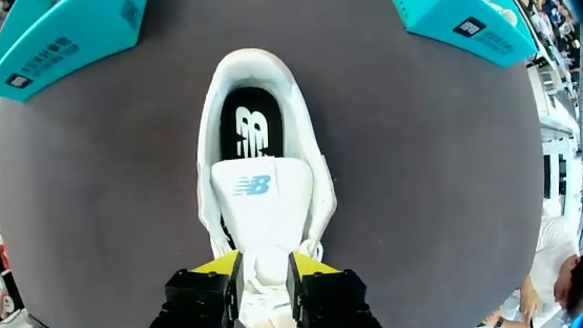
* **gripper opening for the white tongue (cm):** 6
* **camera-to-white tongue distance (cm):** 15
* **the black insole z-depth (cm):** 17
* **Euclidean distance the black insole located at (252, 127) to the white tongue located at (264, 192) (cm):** 5
